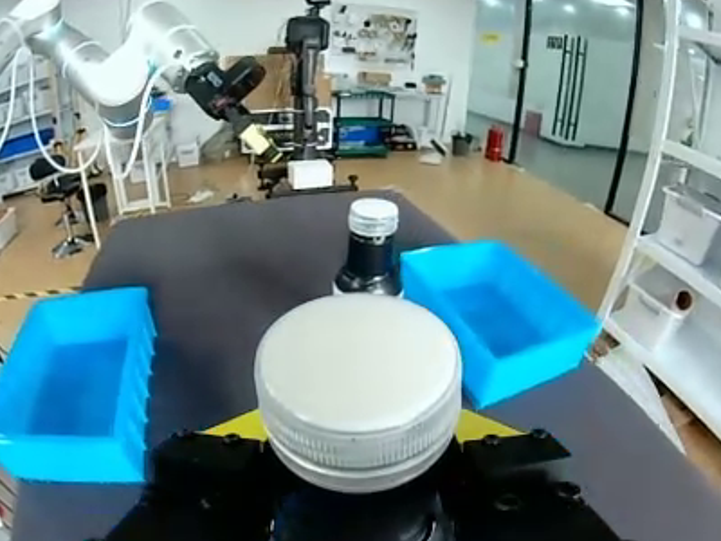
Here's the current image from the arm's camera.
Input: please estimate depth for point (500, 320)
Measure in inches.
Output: approximately 19.5 inches
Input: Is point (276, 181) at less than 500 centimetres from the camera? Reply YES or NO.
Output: YES
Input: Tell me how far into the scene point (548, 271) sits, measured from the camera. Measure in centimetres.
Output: approximately 220.3 centimetres
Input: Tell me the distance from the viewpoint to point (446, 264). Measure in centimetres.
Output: approximately 53.1 centimetres
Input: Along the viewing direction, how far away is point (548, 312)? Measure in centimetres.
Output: approximately 45.4 centimetres
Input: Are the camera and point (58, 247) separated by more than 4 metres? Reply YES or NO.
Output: NO
